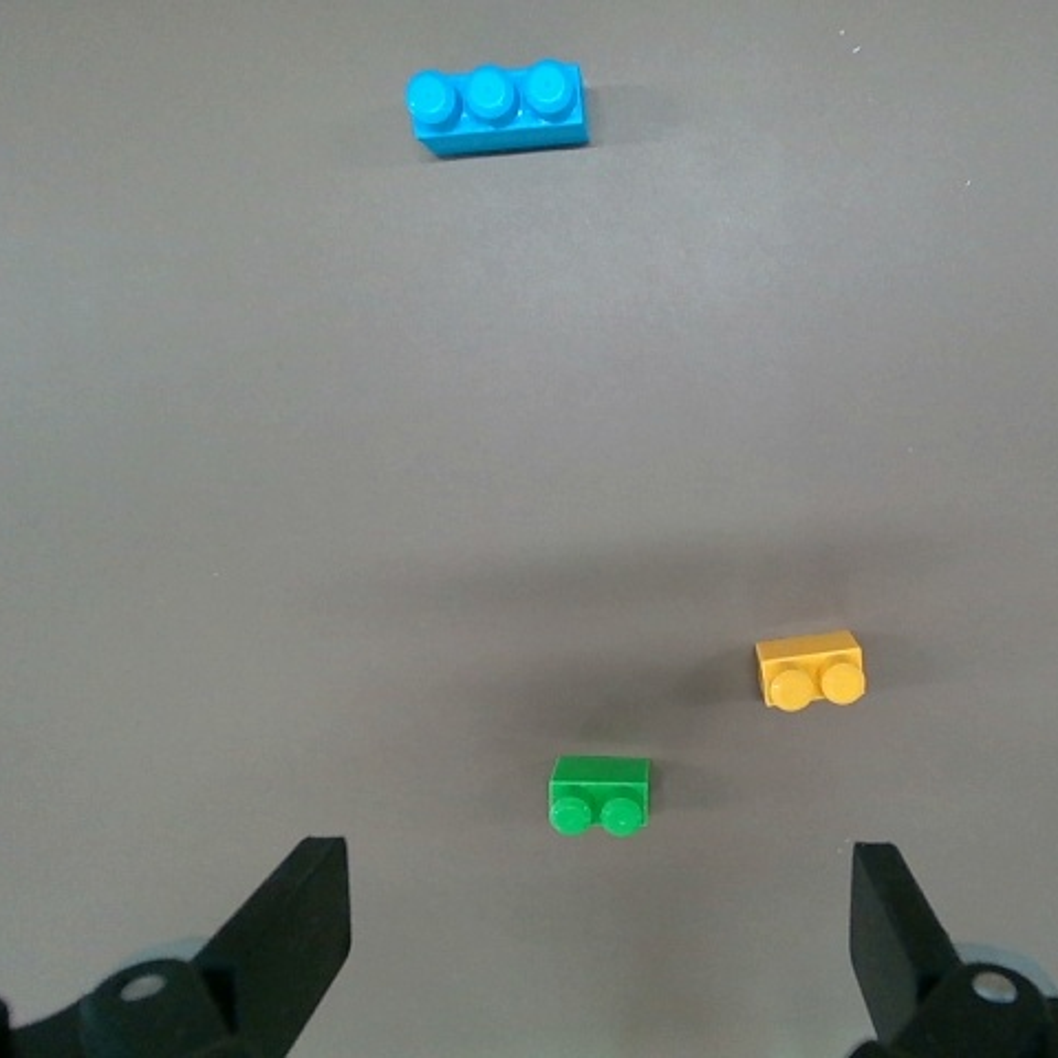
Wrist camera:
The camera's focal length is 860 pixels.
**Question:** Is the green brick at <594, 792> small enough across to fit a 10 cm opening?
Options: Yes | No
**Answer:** Yes

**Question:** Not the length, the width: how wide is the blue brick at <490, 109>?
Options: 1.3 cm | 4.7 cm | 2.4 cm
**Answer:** 4.7 cm

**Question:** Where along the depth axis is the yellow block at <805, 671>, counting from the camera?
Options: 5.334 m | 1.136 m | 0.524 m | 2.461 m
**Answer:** 0.524 m

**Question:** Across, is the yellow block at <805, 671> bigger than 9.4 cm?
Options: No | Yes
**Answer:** No

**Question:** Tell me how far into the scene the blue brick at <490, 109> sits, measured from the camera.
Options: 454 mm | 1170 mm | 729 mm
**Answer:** 454 mm

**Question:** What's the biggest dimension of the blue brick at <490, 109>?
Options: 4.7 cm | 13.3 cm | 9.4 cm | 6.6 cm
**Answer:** 9.4 cm

